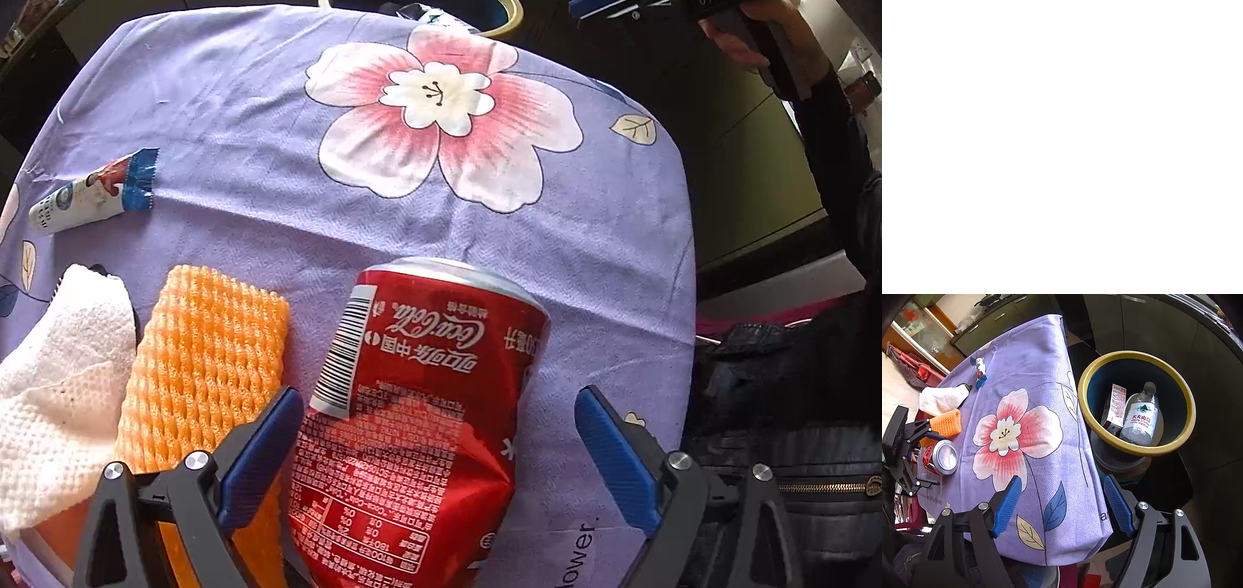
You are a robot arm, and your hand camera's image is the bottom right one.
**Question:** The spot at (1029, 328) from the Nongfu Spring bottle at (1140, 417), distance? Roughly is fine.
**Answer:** Looks like 0.38 meters.

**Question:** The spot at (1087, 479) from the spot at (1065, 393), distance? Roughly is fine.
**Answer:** Looks like 0.13 meters.

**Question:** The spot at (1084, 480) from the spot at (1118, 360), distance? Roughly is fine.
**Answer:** Looks like 0.26 meters.

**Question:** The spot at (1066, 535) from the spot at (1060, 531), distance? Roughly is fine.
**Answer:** Looks like 0.01 meters.

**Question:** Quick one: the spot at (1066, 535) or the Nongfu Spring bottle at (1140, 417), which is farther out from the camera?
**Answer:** Farther: the Nongfu Spring bottle at (1140, 417)

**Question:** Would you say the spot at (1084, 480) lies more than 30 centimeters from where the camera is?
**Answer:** no

